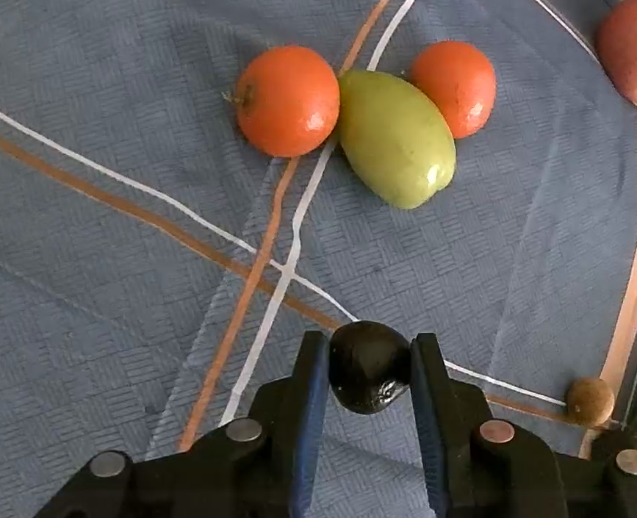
How far is the surface at (509, 443) to the surface at (524, 441) in mm? No need to be exact.

Estimated: 3mm.

Is the surface at (234, 220) set back farther from the camera than the surface at (556, 47)? Reply YES or NO.

NO

Now find how far the surface at (581, 132) is from the surface at (589, 139). Answer in mm. No need to be exact.

I get 9mm.

I wonder if the surface at (51, 416) is further away from the camera than the surface at (509, 443). Reply YES or NO.

YES

Figure out whether the surface at (524, 441) or the surface at (589, 139) is nearer the camera.

The surface at (524, 441) is closest.

distance camera the surface at (581, 132)
Answer in mm. No need to be exact.

About 219mm.

